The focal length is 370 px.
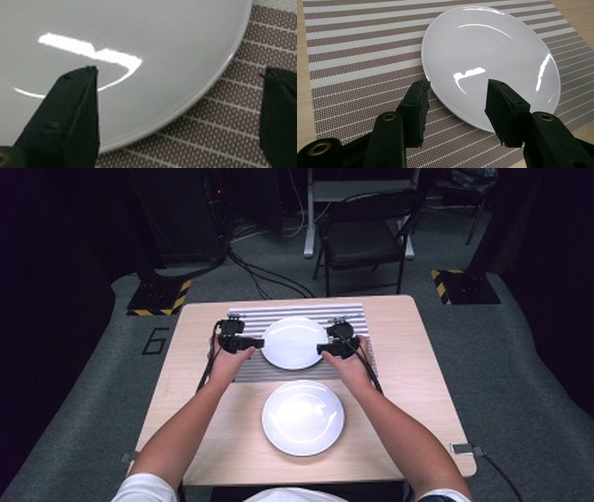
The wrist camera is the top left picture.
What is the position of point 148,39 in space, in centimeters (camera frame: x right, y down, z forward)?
(0.0, -2.4, 20.2)

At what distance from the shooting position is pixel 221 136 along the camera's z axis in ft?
0.590

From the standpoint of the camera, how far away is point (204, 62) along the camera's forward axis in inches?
7.17

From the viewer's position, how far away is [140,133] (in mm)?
166

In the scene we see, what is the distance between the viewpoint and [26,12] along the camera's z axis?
22.1cm

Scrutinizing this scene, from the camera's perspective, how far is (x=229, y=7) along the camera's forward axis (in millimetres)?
193

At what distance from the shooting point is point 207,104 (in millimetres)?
187

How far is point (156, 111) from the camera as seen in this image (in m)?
0.174

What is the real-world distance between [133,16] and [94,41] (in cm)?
2.7

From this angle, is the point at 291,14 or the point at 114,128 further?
the point at 291,14

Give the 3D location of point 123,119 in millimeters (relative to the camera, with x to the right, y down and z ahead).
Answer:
(-12, 17, 177)

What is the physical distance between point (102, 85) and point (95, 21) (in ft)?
0.137

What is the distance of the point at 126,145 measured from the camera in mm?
166

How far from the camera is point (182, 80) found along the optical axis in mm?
182

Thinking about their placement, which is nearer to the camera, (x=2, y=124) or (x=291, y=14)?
(x=2, y=124)

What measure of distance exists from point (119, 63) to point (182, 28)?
39 millimetres

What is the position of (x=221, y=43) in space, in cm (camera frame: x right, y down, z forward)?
(3.6, -2.0, 18.4)

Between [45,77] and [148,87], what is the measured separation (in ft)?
0.191

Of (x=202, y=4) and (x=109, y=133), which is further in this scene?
(x=202, y=4)

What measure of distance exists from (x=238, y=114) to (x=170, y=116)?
3.8cm

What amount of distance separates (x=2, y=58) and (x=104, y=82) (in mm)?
63
